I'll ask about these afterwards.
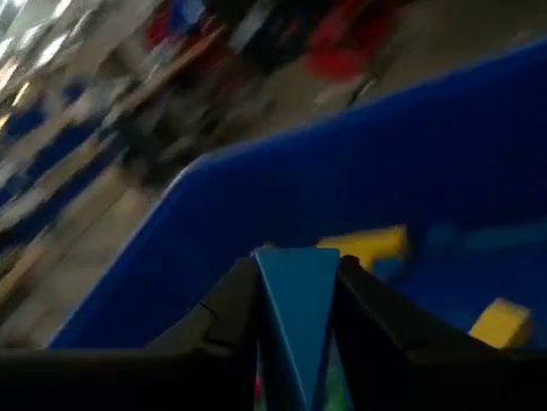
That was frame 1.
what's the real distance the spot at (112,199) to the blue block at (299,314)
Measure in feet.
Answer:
Somewhere around 15.4 feet.
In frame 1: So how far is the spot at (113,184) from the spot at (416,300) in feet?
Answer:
My estimate is 14.7 feet.
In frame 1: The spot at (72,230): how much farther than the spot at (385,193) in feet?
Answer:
That's about 12.2 feet.
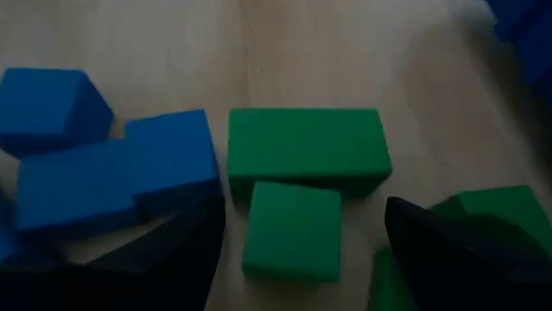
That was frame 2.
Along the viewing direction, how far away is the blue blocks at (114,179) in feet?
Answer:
Around 0.3 feet.
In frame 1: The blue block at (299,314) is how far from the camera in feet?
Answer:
Estimated at 0.3 feet.
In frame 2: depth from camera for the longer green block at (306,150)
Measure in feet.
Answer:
Depth: 0.3 feet.
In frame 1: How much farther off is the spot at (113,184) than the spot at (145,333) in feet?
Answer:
It's 12.9 feet farther away.
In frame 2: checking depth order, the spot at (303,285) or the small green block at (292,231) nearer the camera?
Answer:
That's the small green block at (292,231).
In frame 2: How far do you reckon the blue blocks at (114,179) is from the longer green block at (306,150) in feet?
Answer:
They're about 0.2 feet apart.
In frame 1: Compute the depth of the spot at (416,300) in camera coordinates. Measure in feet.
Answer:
The depth is 1.4 feet.
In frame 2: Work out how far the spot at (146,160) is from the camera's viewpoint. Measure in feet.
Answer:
Maybe 0.3 feet.
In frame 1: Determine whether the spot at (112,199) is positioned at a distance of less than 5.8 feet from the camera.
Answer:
nope
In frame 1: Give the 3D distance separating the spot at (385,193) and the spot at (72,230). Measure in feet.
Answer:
approx 14.6 feet
